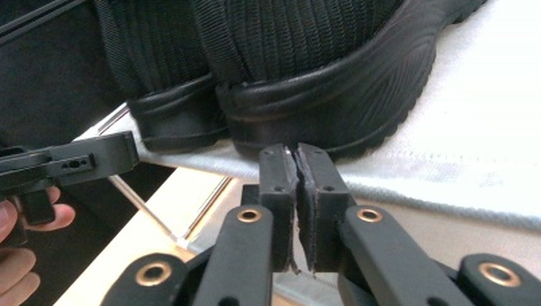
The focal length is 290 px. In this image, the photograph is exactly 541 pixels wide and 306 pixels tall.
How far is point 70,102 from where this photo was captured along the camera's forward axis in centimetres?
106.6

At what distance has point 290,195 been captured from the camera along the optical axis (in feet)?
0.253

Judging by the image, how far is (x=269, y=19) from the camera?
4.64 inches

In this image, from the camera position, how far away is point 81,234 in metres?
1.159

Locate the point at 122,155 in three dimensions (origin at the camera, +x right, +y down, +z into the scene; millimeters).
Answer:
(-95, 1, 186)

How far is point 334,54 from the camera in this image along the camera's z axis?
0.323ft

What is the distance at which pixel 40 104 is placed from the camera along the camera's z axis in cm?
100.7

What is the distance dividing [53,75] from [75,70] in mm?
76

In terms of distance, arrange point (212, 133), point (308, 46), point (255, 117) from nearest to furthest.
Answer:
point (308, 46)
point (255, 117)
point (212, 133)

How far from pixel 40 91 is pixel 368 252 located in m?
1.277

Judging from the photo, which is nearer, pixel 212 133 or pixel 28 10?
pixel 212 133

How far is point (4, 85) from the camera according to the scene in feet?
3.070

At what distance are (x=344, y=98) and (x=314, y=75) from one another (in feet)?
0.049

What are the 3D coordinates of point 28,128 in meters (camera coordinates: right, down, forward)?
(-0.844, -0.087, 0.995)

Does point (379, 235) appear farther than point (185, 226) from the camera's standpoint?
No

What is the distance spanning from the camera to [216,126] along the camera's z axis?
0.179 meters

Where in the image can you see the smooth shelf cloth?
(492, 152)

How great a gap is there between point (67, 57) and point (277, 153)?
4.083 feet
